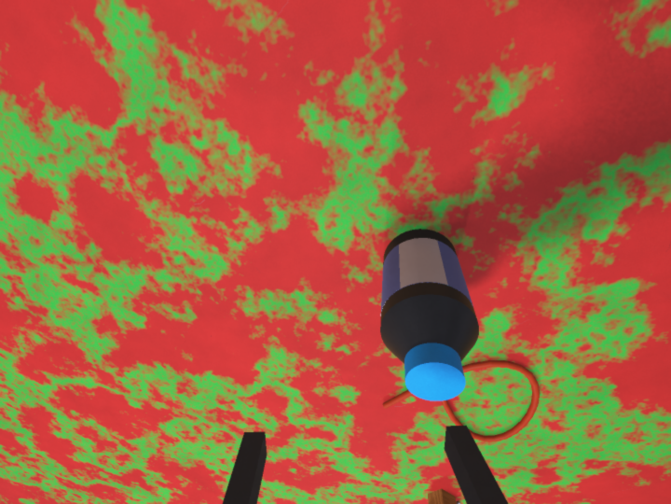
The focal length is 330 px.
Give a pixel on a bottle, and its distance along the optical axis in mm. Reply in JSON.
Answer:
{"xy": [427, 313], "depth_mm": 182}

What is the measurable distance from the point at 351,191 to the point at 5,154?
0.293 m

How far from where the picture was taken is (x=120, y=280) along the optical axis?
332 millimetres

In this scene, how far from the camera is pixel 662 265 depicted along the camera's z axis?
0.242 m

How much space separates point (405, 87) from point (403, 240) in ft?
0.340

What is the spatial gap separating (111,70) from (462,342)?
0.948 feet

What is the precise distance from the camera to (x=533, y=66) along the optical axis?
0.192m

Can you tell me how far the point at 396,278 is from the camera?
21.4 cm

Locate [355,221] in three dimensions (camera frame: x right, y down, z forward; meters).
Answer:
(0.016, -0.024, 0.260)

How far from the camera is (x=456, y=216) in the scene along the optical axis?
0.246 metres

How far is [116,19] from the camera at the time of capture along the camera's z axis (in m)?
0.212

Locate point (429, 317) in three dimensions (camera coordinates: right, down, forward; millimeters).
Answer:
(51, 36, 181)

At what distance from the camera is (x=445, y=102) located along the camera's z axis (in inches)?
8.21

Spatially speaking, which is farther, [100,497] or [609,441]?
[100,497]

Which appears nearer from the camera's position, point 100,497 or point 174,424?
point 174,424

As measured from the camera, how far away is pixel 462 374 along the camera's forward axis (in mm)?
164

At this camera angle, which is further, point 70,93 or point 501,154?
point 70,93

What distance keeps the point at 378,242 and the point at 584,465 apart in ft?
1.211
